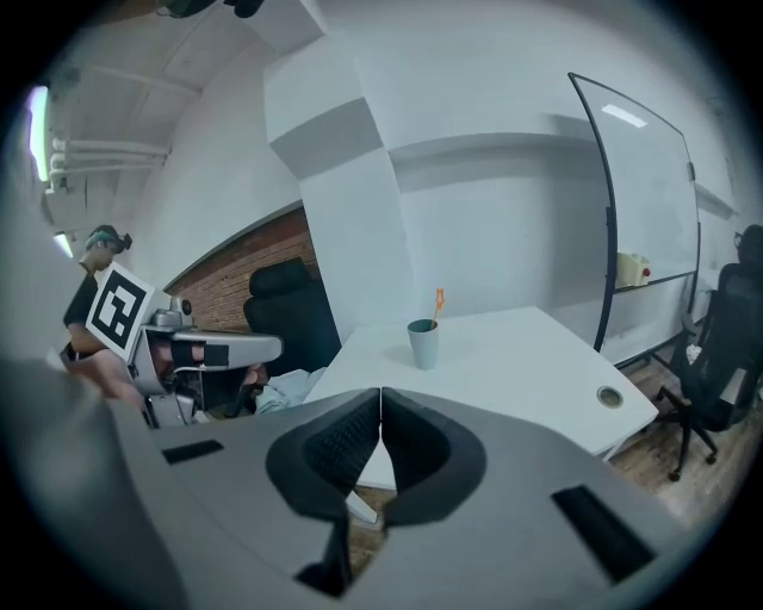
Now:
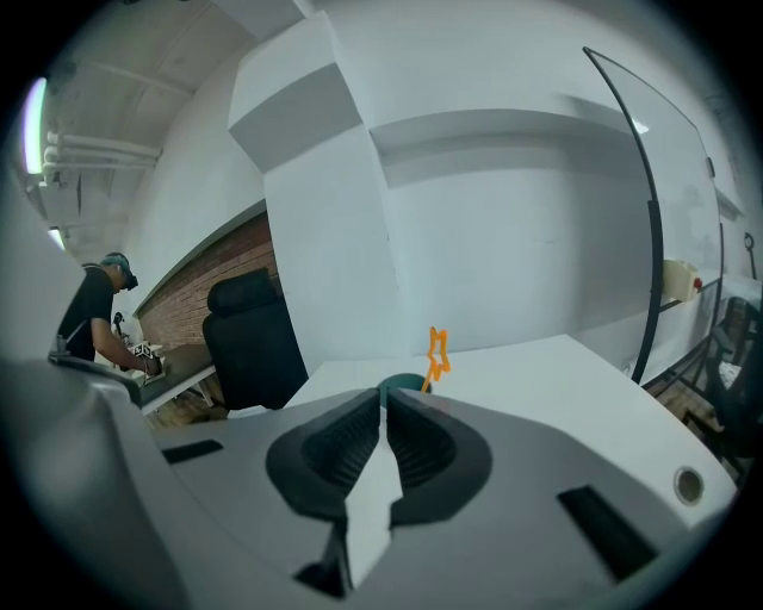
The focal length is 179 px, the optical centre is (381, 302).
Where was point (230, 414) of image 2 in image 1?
[269, 383]
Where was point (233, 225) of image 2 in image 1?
[264, 221]
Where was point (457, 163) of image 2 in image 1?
[455, 174]
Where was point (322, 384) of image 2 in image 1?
[360, 341]
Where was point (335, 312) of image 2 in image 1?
[365, 290]
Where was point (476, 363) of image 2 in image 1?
[466, 323]
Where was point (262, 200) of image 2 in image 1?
[297, 201]
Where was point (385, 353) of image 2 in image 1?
[402, 319]
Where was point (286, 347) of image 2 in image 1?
[321, 320]
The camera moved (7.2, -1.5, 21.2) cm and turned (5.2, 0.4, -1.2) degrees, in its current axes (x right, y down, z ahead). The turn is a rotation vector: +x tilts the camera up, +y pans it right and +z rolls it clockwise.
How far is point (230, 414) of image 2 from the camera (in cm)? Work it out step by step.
Same point in image 1: (269, 383)
Lens distortion: too large to triangulate
Estimated depth ≈ 59.1 cm
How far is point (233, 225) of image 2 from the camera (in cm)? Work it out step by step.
Same point in image 1: (264, 221)
Lens distortion: too large to triangulate
Estimated depth ≈ 71.6 cm
